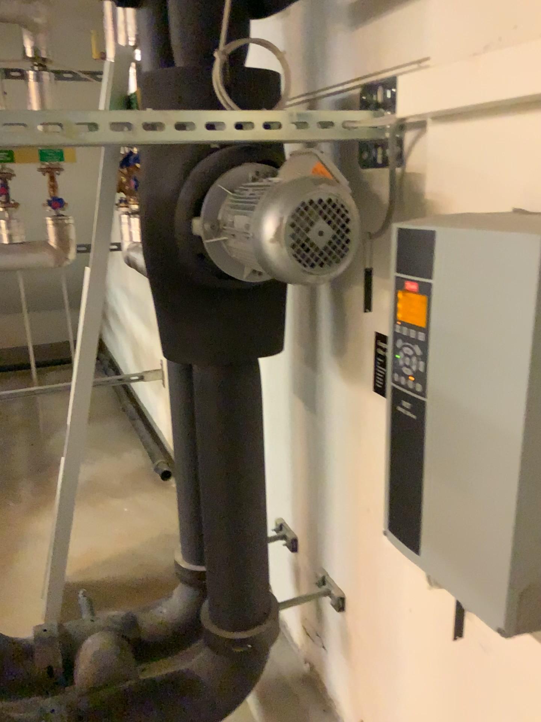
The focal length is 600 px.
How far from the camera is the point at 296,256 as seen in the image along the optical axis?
2.76 ft

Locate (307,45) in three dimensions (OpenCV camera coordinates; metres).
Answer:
(0.08, -0.67, 1.31)

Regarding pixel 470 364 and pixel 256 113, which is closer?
pixel 470 364

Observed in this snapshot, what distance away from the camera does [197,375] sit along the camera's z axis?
123cm

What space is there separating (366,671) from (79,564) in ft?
4.87

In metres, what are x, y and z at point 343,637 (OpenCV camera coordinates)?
(0.20, 0.75, 1.57)

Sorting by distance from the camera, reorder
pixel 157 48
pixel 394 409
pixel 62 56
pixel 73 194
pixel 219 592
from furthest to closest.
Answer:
1. pixel 73 194
2. pixel 62 56
3. pixel 219 592
4. pixel 157 48
5. pixel 394 409

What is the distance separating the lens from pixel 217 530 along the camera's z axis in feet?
4.51

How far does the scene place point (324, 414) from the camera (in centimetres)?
150

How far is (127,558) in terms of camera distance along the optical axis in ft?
8.41

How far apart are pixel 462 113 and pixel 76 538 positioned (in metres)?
2.50

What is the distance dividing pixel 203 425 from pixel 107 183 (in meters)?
0.90

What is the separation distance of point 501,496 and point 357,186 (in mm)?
766

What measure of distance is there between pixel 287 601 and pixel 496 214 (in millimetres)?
1240

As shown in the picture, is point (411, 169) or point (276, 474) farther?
point (276, 474)

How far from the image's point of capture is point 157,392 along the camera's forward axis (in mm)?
3484

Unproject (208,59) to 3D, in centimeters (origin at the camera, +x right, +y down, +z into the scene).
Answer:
(-11, -52, 105)

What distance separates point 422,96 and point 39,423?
3687 mm

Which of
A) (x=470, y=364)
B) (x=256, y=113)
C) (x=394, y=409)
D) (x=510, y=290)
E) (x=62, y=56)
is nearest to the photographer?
(x=510, y=290)

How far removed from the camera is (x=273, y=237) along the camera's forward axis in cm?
81

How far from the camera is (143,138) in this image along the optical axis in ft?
3.03

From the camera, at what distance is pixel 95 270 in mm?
2043

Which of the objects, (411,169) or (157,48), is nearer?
(411,169)
